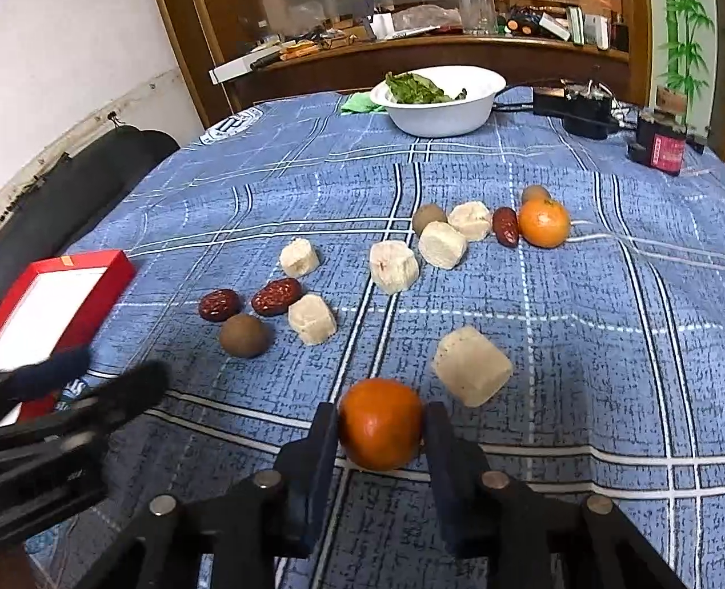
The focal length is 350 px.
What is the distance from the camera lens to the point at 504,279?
174mm

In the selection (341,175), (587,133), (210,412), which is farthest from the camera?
(587,133)

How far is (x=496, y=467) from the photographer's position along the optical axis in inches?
4.27

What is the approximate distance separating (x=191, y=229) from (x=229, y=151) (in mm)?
217

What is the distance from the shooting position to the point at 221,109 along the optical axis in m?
1.199

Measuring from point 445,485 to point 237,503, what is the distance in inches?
1.91

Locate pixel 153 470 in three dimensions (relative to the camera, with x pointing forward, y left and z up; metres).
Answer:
(0.134, 0.104, -0.083)

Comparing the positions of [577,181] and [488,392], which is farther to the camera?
[577,181]

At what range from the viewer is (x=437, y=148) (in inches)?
11.85

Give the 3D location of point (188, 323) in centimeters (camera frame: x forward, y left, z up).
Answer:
(20.3, 11.0, -1.6)

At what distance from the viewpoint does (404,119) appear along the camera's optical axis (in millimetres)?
316

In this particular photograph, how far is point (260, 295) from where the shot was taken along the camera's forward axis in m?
0.188

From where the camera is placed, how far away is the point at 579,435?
0.107m

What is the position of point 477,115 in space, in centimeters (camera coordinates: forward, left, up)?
(29.7, -10.8, 17.6)

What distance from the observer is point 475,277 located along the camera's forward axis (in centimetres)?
17.9

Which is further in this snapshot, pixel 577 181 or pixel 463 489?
pixel 577 181

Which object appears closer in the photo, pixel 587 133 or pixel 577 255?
pixel 577 255

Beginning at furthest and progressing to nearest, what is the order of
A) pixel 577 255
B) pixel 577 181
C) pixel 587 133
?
pixel 587 133 → pixel 577 181 → pixel 577 255

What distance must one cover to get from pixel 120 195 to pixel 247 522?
1281mm

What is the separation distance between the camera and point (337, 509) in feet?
0.364

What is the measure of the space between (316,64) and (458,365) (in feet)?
2.825

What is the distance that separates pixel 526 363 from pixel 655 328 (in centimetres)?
7.5

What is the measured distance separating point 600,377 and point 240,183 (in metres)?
0.357
